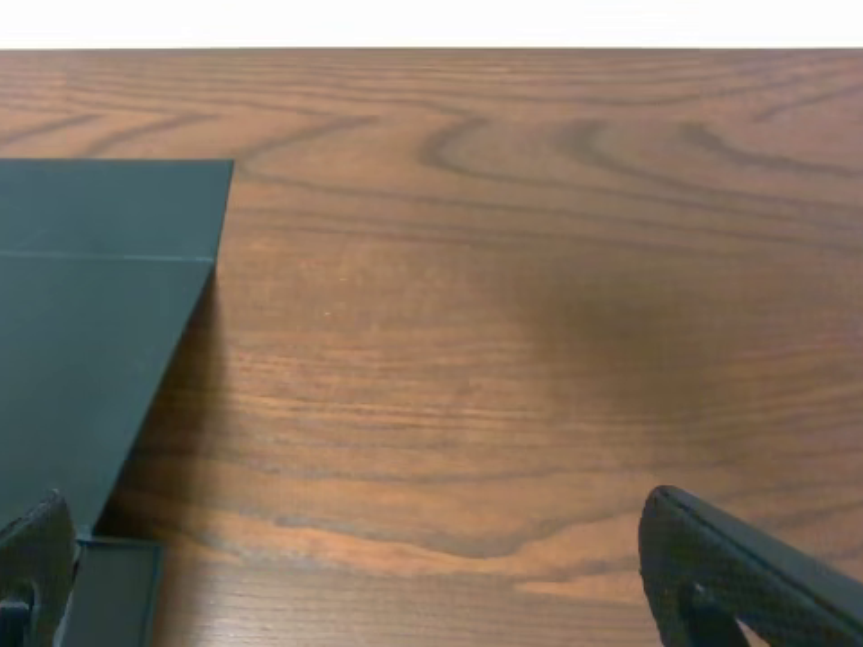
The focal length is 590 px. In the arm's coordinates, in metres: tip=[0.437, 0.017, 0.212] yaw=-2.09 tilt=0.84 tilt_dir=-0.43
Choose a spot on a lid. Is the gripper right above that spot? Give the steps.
Lid: at (49, 342)
Going straight down, the gripper lands at: (392, 559)
Gap right in the image ≈ -0.183 m
Gap up in the image ≈ 0.109 m
Image right, in the arm's axes = (cos(yaw), sin(yaw)) = (cos(-2.09), sin(-2.09)) = (-0.496, -0.868)
Image up, in the arm's axes = (-sin(yaw), cos(yaw)) = (0.868, -0.496)
Move = gap right × image right + gap up × image up = -0.183 × (-0.496, -0.868) + 0.109 × (0.868, -0.496) = (0.185, 0.105) m
New position = tip + move = (0.437, 0.017) + (0.185, 0.105) = (0.622, 0.122) m
Distance to move = √(0.185² + 0.105²) = 0.213 m
Lined up (within 0.02 m)? 0.213 ≥ 0.02, so no
